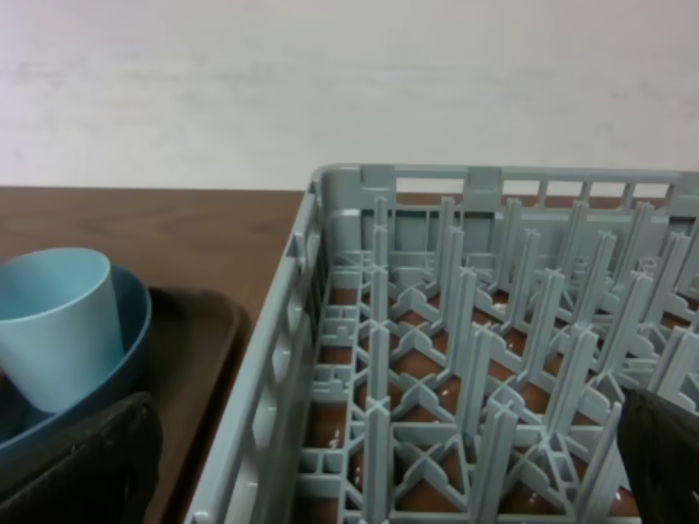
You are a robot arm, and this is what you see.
The spot at <599, 398> is how far from the camera (mm)?
283mm.
Need depth of the spot at <197, 267> from the camera. (Unit: mm)
466mm.
Estimate the extra distance from the camera to the spot at <56, 245> compared with the spot at <299, 399>. (Unit: mm)
228mm.
Depth estimate for the spot at <565, 235>, please. (Unit: mm)
395mm.
Depth of the spot at <26, 501> from the viewer (mm)?
64mm.
